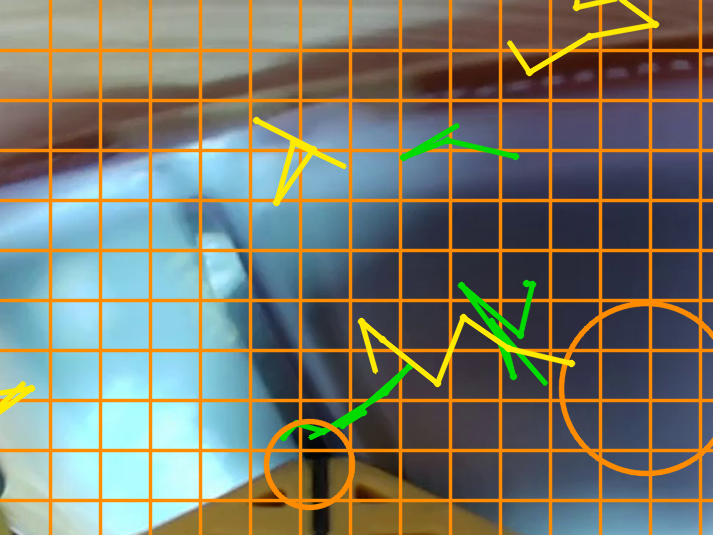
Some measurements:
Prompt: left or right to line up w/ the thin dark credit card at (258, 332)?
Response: Left

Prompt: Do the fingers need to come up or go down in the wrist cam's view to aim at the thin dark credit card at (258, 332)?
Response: Up

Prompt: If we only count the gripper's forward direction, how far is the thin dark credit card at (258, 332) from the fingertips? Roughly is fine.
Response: Approximately 0.01 m

